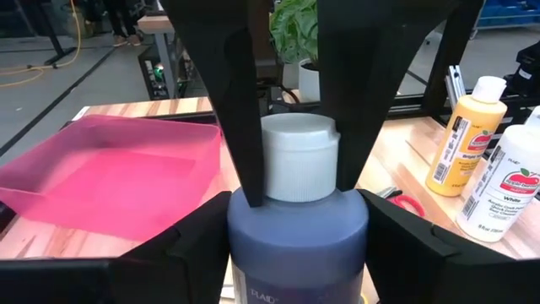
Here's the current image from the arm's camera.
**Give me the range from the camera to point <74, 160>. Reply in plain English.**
The range from the camera to point <74, 160> is 45.9 centimeters.

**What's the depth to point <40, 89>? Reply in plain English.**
Point <40, 89> sits 279.4 centimeters from the camera.

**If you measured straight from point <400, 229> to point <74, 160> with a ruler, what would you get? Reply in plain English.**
The estimated distance from point <74, 160> to point <400, 229> is 53.3 centimeters.

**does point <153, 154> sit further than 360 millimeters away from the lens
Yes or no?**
yes

